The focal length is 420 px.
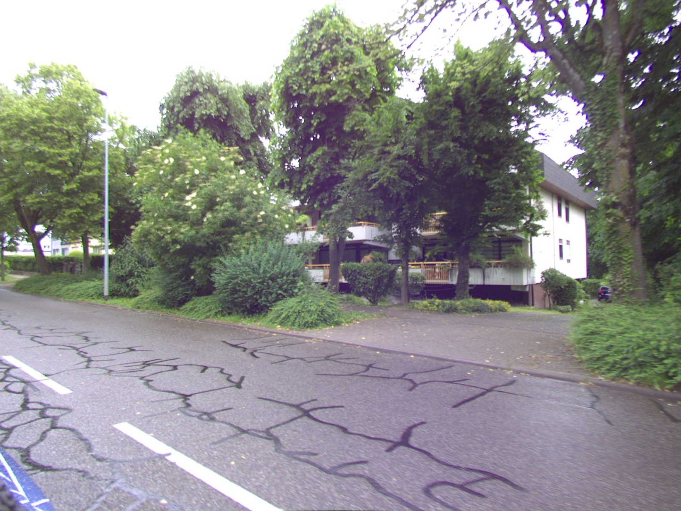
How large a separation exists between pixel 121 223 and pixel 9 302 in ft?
29.2

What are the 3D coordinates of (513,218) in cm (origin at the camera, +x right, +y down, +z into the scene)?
(614, -129, 1502)

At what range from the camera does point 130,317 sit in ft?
42.3

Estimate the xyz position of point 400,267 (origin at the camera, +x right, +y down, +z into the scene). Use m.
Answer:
(2.11, 0.41, 14.72)

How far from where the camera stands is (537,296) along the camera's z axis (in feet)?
79.6

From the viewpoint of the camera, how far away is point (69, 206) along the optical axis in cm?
2372

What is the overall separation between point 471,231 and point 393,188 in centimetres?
402

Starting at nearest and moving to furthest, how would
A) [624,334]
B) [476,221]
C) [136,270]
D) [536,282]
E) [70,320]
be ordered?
[624,334], [70,320], [476,221], [136,270], [536,282]

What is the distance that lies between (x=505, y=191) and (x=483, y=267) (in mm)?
9728

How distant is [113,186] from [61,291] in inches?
218

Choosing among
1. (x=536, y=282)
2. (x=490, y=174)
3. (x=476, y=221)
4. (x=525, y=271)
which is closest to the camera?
(x=490, y=174)

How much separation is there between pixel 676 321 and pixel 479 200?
359 inches

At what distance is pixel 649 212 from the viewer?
6.61 metres

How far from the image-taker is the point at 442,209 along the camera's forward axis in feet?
53.5

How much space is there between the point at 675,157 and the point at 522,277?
33.9 feet

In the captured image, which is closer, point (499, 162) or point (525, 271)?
point (499, 162)

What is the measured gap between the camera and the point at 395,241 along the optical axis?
1444 centimetres

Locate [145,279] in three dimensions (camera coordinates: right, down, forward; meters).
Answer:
(-8.43, 1.01, 18.42)

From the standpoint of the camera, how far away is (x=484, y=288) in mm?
25634

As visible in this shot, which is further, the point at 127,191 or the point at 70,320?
the point at 127,191

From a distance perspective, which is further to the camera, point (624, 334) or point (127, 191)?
point (127, 191)

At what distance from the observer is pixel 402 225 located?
14032mm

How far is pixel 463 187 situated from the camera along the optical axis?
14.4 meters
